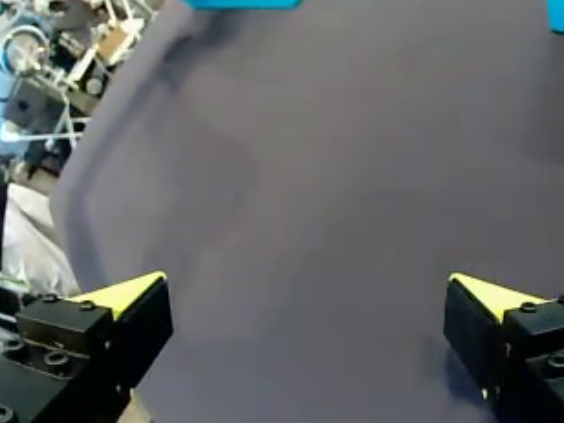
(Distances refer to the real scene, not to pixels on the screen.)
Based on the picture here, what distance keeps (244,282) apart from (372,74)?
0.950ft

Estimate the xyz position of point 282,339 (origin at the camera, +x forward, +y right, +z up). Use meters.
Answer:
(0.392, -0.001, -0.136)

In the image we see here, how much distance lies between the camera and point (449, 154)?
1.120 ft

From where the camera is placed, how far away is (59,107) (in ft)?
7.998

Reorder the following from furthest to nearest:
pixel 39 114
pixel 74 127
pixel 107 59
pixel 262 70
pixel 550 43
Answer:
1. pixel 74 127
2. pixel 39 114
3. pixel 107 59
4. pixel 262 70
5. pixel 550 43

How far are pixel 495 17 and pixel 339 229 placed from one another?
296 mm

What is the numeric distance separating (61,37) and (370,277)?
350.5 centimetres

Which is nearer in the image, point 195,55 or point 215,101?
point 215,101

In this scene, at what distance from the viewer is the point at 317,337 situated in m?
0.369

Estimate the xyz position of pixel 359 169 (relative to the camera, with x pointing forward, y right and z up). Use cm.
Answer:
(40.0, 8.2, 4.4)

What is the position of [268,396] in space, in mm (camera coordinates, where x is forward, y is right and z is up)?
(381, -17, -200)

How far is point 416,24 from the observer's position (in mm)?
407

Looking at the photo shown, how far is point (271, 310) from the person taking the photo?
412 millimetres

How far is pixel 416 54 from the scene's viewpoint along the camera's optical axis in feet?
1.299

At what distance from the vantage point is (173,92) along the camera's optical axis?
0.707m

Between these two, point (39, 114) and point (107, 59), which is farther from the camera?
point (39, 114)

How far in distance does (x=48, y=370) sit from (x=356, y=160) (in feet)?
1.227

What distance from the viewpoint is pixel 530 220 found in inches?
10.92

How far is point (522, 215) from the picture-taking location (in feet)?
0.928

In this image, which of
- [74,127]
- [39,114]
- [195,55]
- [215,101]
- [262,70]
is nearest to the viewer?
[262,70]

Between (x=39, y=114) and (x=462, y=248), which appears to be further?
(x=39, y=114)

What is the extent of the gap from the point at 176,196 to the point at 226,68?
0.234 m

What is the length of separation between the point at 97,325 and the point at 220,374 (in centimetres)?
38.3
